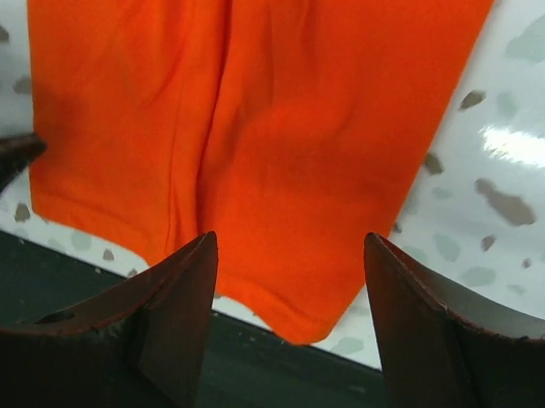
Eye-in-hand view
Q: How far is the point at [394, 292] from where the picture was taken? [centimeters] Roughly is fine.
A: It's roughly 10 cm from the lens.
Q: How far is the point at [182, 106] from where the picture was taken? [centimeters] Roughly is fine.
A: It's roughly 20 cm from the lens.
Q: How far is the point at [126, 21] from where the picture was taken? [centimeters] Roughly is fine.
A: It's roughly 20 cm from the lens.
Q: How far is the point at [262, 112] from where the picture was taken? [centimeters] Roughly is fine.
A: It's roughly 19 cm from the lens.
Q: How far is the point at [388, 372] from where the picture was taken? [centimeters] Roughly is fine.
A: It's roughly 11 cm from the lens.
